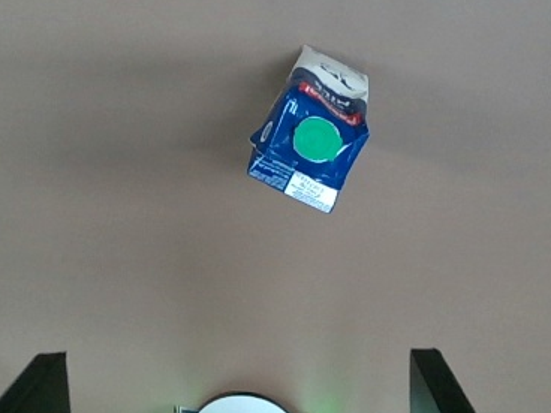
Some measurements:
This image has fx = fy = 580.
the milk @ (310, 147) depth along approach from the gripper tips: 26.7 cm
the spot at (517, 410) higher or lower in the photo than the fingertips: Lower
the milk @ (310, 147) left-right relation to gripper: Right
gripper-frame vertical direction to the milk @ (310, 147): Up
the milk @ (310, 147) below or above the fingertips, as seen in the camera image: Above
